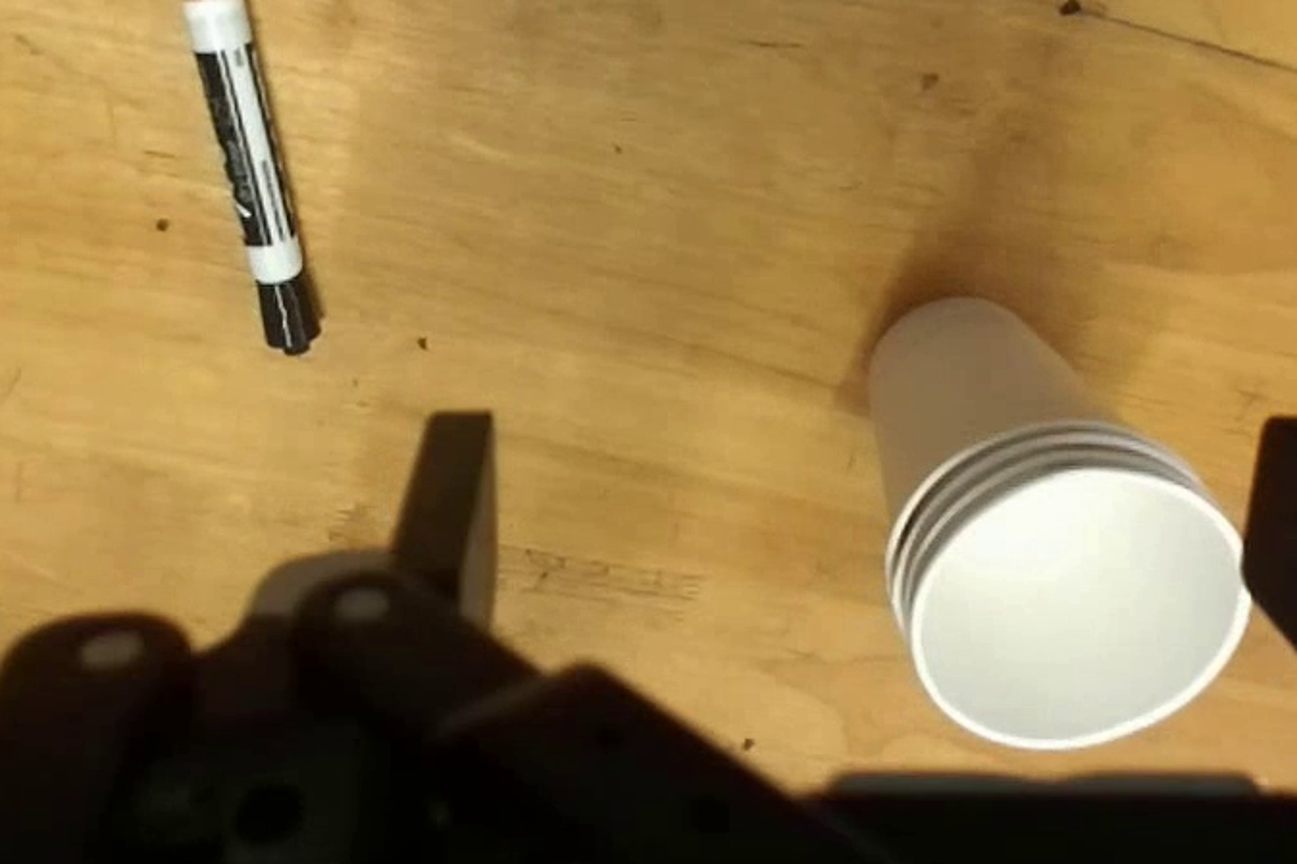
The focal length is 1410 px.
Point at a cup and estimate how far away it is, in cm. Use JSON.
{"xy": [1063, 543], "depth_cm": 36.1}
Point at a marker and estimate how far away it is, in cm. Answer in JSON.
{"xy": [216, 4], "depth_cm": 41.2}
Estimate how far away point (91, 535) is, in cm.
50.4
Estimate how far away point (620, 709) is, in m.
0.095
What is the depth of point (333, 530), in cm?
50.6
